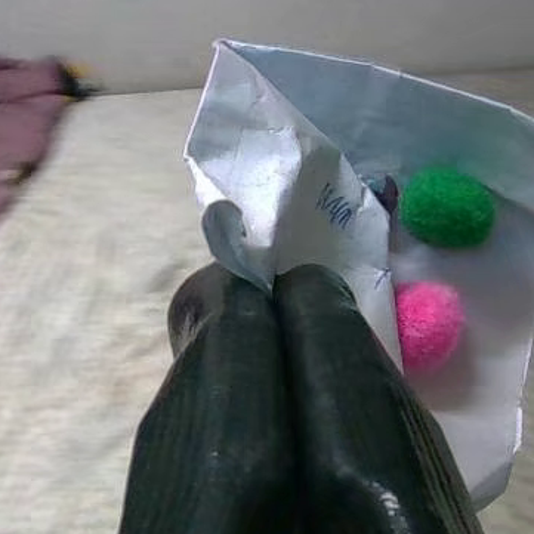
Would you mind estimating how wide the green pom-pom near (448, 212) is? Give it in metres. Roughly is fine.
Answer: 0.02 m.
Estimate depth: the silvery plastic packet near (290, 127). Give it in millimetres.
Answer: 111 mm.
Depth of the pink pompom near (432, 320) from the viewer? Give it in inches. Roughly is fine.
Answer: 5 in.
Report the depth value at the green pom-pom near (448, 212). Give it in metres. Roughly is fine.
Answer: 0.13 m.
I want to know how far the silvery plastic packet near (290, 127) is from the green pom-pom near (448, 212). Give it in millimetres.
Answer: 43 mm.
